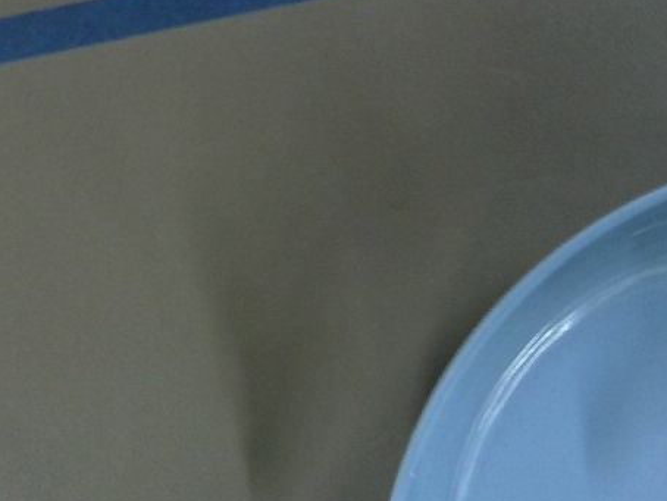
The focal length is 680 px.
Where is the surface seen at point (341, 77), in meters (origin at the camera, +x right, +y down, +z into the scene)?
(0.002, -0.041, 0.161)

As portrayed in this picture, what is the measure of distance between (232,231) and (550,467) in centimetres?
9.9

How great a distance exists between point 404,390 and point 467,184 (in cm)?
5.3

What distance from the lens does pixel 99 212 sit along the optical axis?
157 millimetres

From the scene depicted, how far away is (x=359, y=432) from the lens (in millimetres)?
170

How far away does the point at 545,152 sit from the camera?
16.9 cm

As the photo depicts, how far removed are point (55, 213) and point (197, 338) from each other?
0.143 ft

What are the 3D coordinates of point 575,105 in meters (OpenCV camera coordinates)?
(0.060, -0.036, 0.169)

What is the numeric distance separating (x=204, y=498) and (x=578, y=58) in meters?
0.141

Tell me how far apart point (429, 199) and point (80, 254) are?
84mm

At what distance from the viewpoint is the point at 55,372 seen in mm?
159

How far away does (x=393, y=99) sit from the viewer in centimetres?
16.3

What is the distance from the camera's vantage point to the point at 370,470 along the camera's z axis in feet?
0.563

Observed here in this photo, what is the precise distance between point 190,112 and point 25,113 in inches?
1.43

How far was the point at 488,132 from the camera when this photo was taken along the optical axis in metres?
0.167

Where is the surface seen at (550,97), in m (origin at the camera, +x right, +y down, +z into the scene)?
(0.053, -0.037, 0.168)

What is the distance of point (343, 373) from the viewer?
0.552ft

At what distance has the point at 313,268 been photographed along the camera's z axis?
6.48 inches
